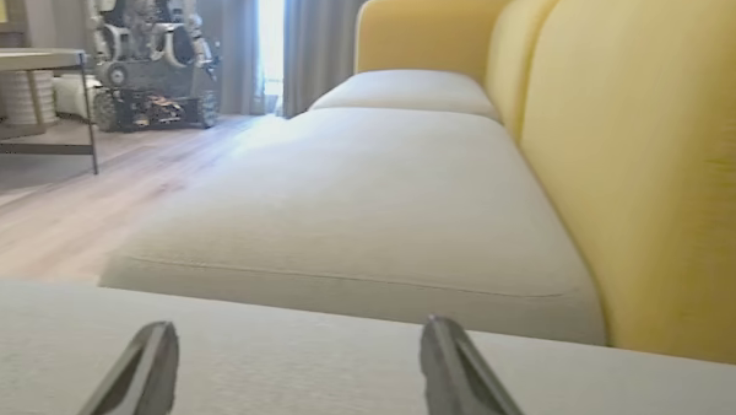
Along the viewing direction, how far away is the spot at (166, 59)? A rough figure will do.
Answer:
338 centimetres from the camera.
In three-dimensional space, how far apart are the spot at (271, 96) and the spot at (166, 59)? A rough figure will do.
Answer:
roughly 71 centimetres
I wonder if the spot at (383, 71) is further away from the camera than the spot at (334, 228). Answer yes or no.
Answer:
Yes
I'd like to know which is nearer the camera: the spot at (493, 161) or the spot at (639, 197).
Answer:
Should be the spot at (639, 197).
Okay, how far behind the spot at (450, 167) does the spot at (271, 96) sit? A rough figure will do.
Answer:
Something like 285 centimetres.
